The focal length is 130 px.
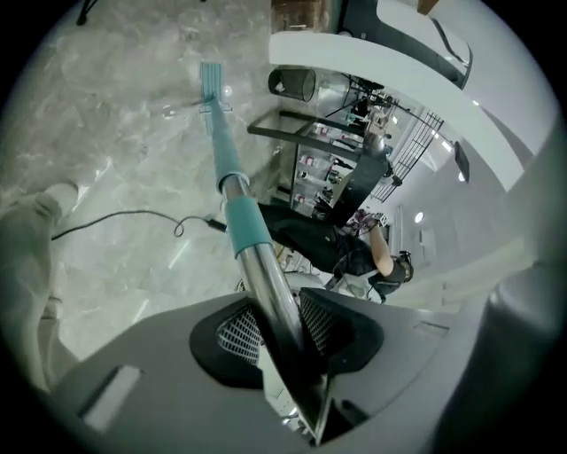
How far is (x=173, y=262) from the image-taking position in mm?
638

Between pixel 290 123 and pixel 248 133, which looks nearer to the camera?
pixel 248 133

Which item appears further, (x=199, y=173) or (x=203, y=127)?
(x=199, y=173)

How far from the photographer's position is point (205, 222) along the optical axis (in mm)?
776

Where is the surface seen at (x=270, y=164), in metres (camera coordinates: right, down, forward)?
(-0.120, -0.583, 1.206)

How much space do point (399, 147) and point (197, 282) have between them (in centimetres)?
739.1

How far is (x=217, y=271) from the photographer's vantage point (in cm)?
115.9

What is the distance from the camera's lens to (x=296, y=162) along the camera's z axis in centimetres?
85.6

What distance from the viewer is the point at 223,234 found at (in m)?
1.020

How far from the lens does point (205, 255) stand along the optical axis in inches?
35.53

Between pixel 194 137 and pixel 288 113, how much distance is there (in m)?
0.786

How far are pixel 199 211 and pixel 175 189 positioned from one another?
0.213 metres

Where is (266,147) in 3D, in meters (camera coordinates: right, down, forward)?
(-0.140, -0.642, 1.005)

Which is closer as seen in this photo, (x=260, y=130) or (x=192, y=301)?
(x=260, y=130)

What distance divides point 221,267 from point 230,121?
117.4 centimetres

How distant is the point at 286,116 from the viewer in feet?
2.936

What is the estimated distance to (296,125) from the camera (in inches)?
37.56
